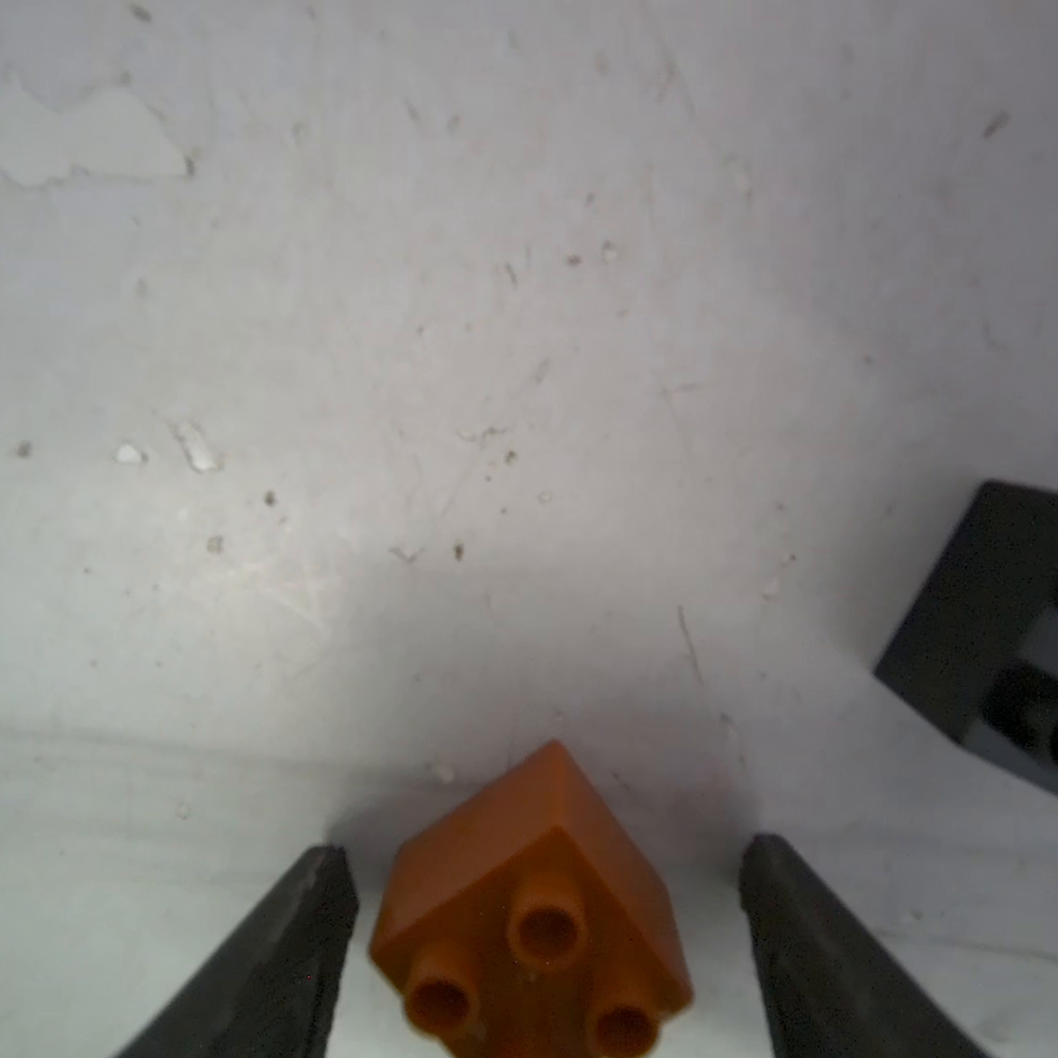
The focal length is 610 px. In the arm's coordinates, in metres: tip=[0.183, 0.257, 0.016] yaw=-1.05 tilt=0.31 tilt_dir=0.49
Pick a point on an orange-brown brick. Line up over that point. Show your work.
Orange-brown brick: pixel (525, 939)
Where the gripper would land: (544, 874)
Error right in the image ≈ -0.003 m
Error up in the image ≈ 0.007 m (measured in the arm's xy plane; from this camera angle, the point appears below the landing spot)
Image right, in the arm's axes = (cos(yaw), sin(yaw)) = (cos(-1.05), sin(-1.05)) = (0.498, -0.867)
Image up, in the arm's axes = (-sin(yaw), cos(yaw)) = (0.867, 0.498)
Move = error right · image right + error up · image up = -0.003 · (0.498, -0.867) + 0.007 · (0.867, 0.498) = (0.005, 0.006) m
Target = tip + move = (0.183, 0.257) + (0.005, 0.006) = (0.188, 0.263) m
Distance to move = √(0.005² + 0.006²) = 0.008 m
Lined up to begin with (within 0.02 m)? 0.008 < 0.02, so yes
